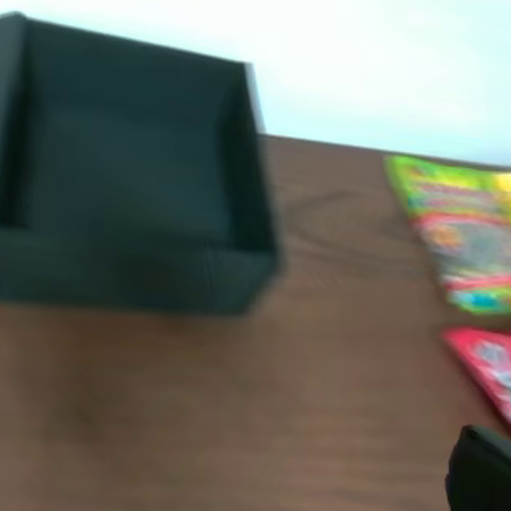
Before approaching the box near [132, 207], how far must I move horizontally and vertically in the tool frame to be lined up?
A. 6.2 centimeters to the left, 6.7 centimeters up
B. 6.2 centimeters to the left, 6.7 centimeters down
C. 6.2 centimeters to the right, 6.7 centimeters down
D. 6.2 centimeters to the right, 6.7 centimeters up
B

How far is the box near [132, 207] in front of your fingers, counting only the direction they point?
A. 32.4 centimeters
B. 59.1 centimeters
A

